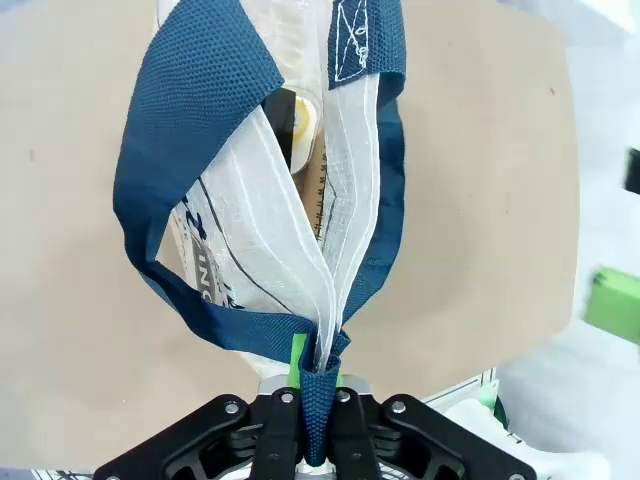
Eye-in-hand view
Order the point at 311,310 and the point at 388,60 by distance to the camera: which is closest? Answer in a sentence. Pretty sure it's the point at 388,60.
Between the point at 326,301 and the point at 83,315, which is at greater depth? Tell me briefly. Farther: the point at 83,315
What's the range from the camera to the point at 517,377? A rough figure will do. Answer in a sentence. The camera is 847 mm from the point at 517,377.
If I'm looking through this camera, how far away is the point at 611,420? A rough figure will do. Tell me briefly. Estimated at 712 mm.
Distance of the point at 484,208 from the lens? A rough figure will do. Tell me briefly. Looks like 495 mm.
